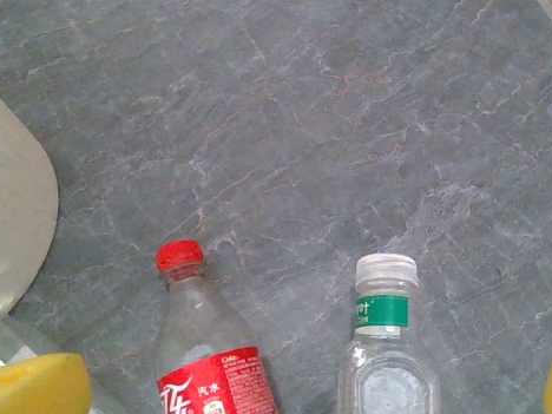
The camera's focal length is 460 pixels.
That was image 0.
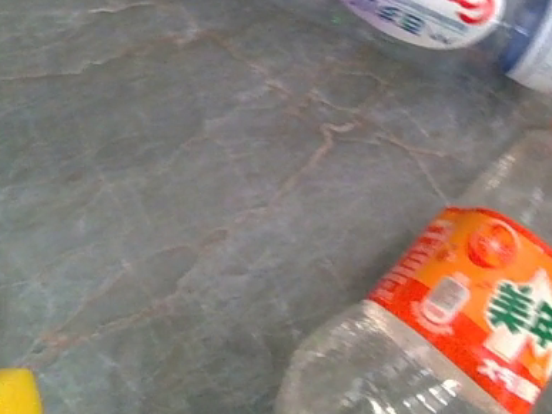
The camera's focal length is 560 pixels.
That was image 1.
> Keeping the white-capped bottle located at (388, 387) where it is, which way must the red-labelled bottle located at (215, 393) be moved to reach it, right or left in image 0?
Right
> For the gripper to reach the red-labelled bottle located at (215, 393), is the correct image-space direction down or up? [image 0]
Down
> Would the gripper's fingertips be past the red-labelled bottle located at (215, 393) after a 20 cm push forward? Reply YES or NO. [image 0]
YES
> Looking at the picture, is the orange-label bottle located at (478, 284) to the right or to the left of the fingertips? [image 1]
Right
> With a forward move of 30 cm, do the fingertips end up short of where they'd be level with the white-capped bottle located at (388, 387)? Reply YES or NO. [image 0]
NO
